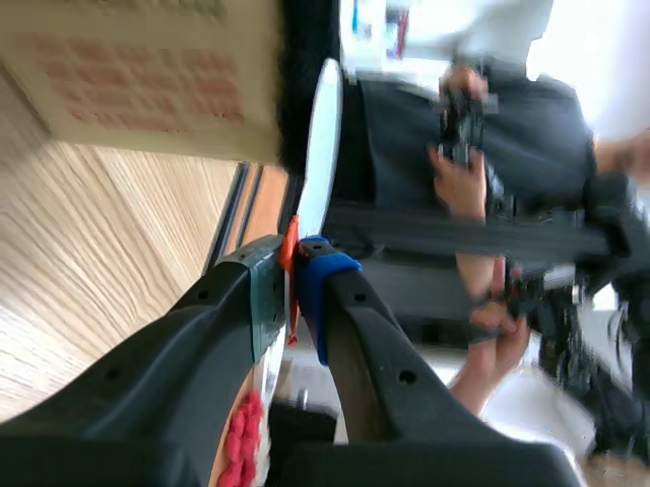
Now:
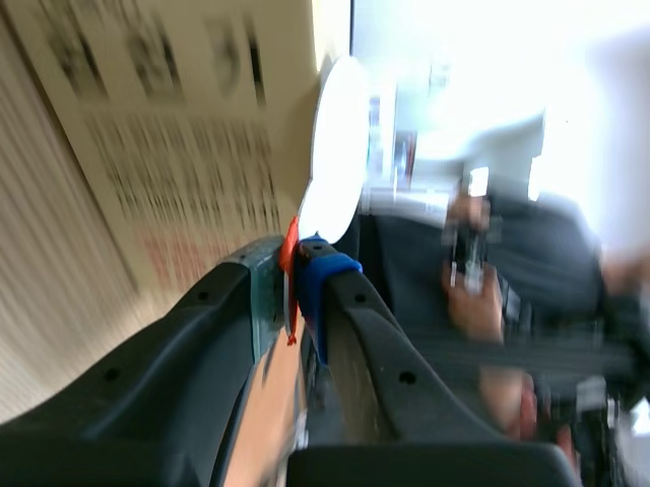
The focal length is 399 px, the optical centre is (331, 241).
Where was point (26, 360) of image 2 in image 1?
out of view
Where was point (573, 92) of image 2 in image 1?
out of view
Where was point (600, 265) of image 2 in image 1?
[592, 150]
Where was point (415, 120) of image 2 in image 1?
out of view
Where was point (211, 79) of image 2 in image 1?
out of view
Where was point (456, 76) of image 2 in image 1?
out of view
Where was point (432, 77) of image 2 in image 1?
out of view
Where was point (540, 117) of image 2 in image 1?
out of view
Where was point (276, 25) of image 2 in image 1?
out of view
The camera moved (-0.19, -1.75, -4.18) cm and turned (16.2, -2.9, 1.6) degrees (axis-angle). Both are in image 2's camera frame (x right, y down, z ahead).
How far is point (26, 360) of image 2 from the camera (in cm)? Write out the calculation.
Same point in image 1: out of view, so can't triangulate
Depth ≈ 14.6 cm
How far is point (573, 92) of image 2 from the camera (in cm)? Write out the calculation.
Same point in image 1: out of view, so can't triangulate
Depth ≈ 225.3 cm
